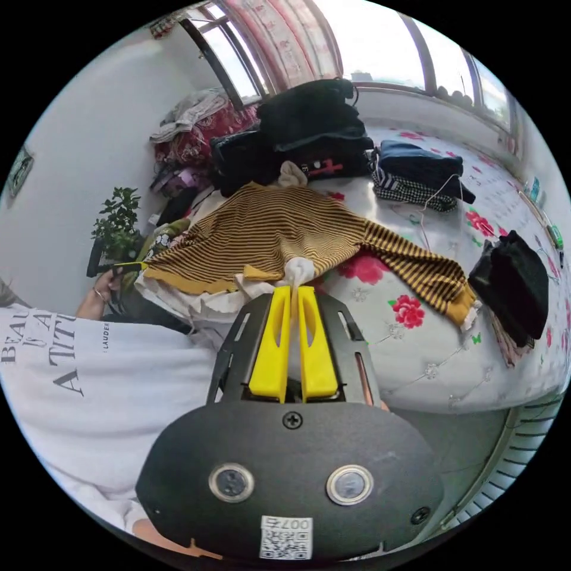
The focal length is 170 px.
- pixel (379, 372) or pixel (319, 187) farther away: pixel (319, 187)
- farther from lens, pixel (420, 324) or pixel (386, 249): pixel (386, 249)
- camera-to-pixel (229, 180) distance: 0.716m
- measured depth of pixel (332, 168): 0.606m
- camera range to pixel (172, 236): 0.668m
